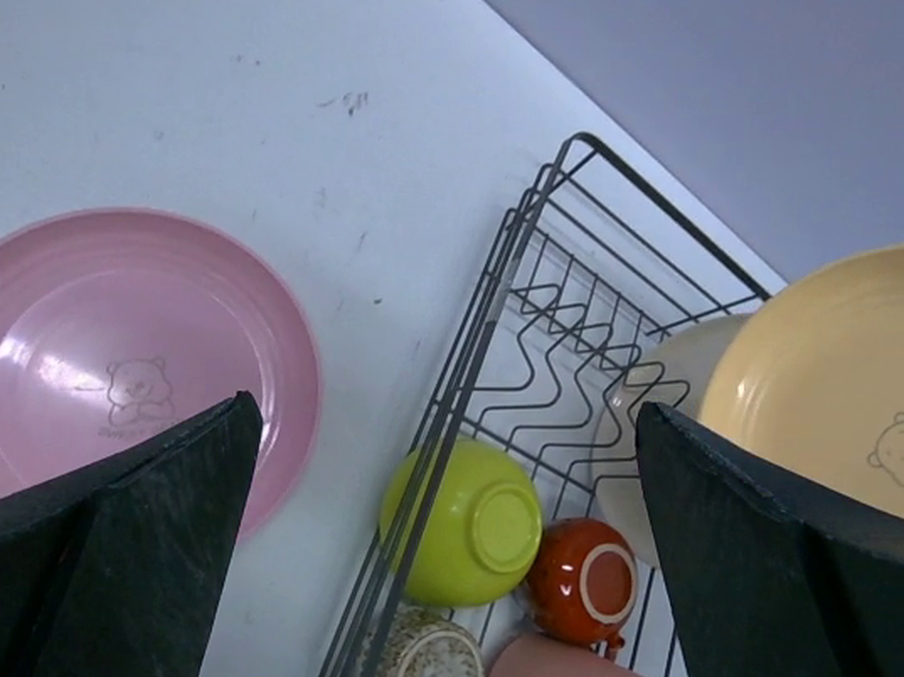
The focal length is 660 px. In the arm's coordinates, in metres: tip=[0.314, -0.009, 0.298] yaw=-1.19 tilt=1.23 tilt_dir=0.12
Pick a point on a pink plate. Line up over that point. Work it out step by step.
Pink plate: at (101, 325)
Spot straight below the gripper: (178, 469)
Gap right in the image ≈ -0.050 m
Gap up in the image ≈ 0.076 m
Image right, in the arm's axes = (cos(yaw), sin(yaw)) = (cos(-1.19), sin(-1.19)) = (0.372, -0.928)
Image up, in the arm's axes = (-sin(yaw), cos(yaw)) = (0.928, 0.372)
Move = gap right * image right + gap up * image up = -0.050 * (0.372, -0.928) + 0.076 * (0.928, 0.372) = (0.052, 0.075) m
Goal = tip + move = (0.314, -0.009) + (0.052, 0.075) = (0.366, 0.066) m
Length of the move = sqrt(0.052^2 + 0.075^2) = 0.091 m
Lined up already (within 0.02 m)? 0.091 >= 0.02, so no
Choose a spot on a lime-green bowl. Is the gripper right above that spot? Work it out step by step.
Lime-green bowl: at (477, 553)
Spot straight below the gripper: (178, 469)
Gap right in the image ≈ 0.150 m
Gap up in the image ≈ -0.044 m
Image right, in the arm's axes = (cos(yaw), sin(yaw)) = (cos(-1.19), sin(-1.19)) = (0.372, -0.928)
Image up, in the arm's axes = (-sin(yaw), cos(yaw)) = (0.928, 0.372)
Move = gap right * image right + gap up * image up = 0.150 * (0.372, -0.928) + (-0.044) * (0.928, 0.372) = (0.015, -0.156) m
Goal = tip + move = (0.314, -0.009) + (0.015, -0.156) = (0.329, -0.165) m
Length of the move = sqrt(0.015^2 + (-0.156)^2) = 0.157 m
Lined up (within 0.02 m)? 0.157 >= 0.02, so no
